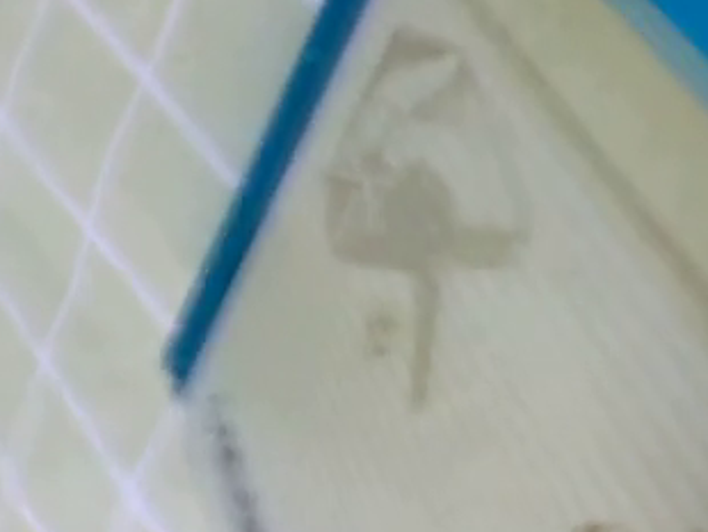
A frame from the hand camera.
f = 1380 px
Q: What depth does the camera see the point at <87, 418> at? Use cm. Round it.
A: roughly 32 cm
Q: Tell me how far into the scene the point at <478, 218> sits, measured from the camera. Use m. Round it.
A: roughly 0.21 m
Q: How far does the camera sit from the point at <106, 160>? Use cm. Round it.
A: roughly 31 cm
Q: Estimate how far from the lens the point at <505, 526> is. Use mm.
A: roughly 210 mm
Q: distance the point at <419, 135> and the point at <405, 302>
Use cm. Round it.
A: roughly 3 cm
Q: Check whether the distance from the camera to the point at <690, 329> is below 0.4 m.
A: yes
